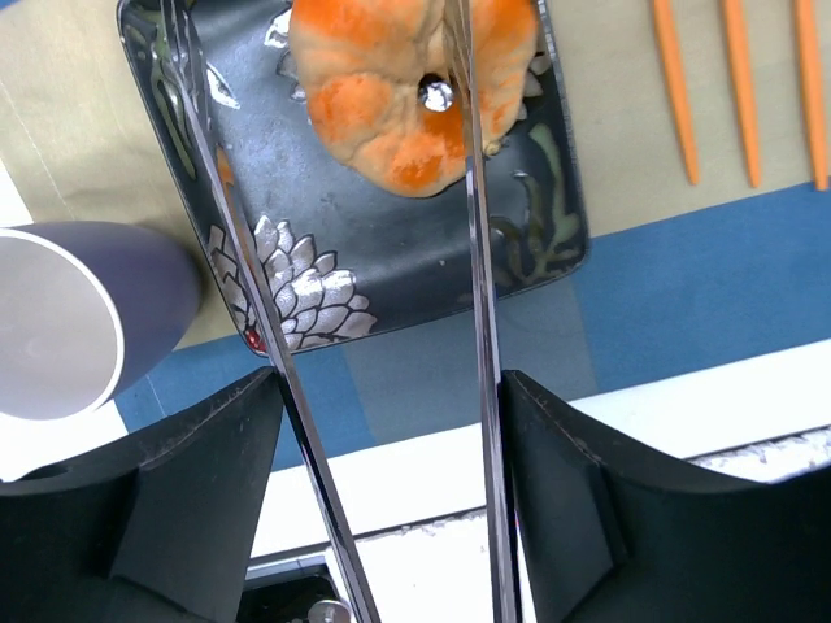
If the picture were mirrored top-to-bottom, would the bread at (416,91) then sit nearer the bottom edge than the purple cup at (78,313)?
Answer:
yes
After rotating the photo 90 degrees counterclockwise, is the purple cup at (78,313) higher or lower than the bread at (416,91)?
Answer:
lower
On a slide of this picture viewed from its printed side, which way from the bread at (416,91) is the purple cup at (78,313), left or right?
Answer:
left
